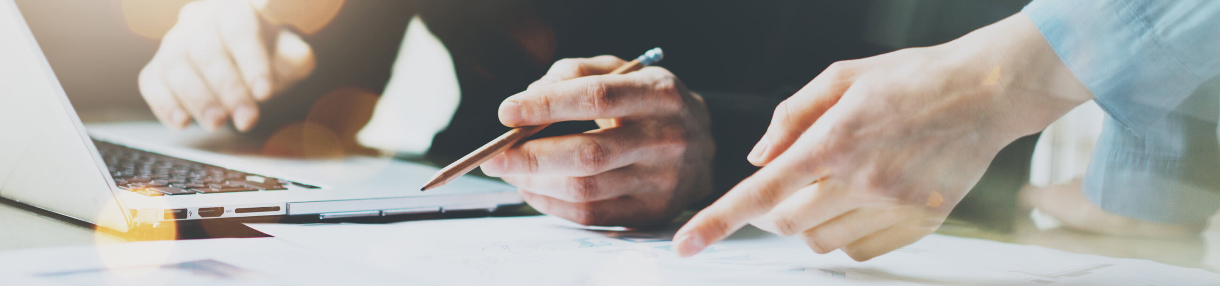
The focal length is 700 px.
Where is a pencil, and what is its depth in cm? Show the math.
Location: (517, 133)
Endpoints: (420, 189), (659, 50)
Span in pixels = √((659 - 420)² + (189 - 50)²) = 276 px
Physical span ≈ 14.5 cm
Depth = focal length × physical span / span in pixels = 700 × 14.5 / 276 = 36.8 cm
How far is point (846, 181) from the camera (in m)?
0.298
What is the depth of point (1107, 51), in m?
0.289
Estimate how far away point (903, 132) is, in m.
0.293
